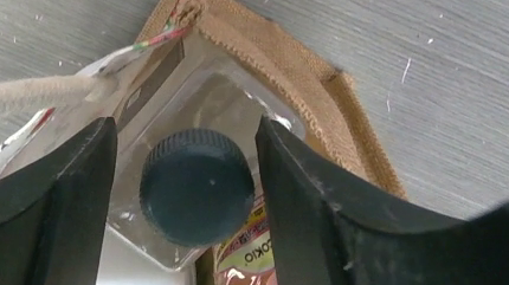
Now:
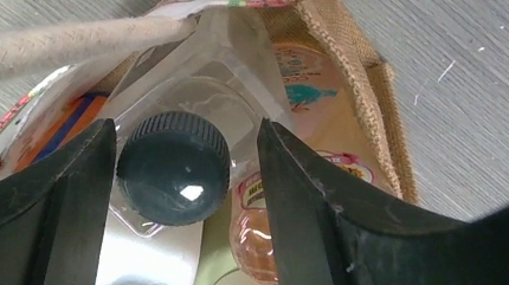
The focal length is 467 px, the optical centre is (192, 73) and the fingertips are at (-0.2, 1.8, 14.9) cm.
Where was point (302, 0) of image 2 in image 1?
[196, 23]
